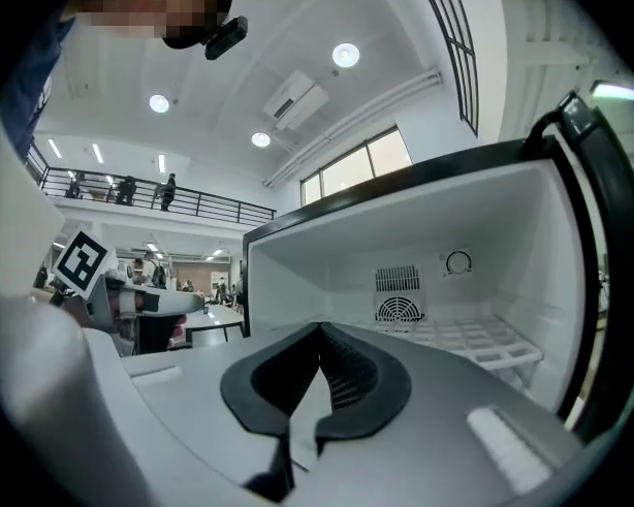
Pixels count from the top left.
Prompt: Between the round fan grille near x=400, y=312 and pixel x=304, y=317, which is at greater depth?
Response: pixel x=304, y=317

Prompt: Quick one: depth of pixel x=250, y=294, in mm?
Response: 239 millimetres

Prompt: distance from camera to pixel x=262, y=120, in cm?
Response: 318.8 centimetres

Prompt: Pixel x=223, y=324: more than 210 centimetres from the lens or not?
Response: no

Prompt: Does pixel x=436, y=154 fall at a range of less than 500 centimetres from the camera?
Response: yes

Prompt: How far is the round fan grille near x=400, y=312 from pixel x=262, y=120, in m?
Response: 4.867 metres

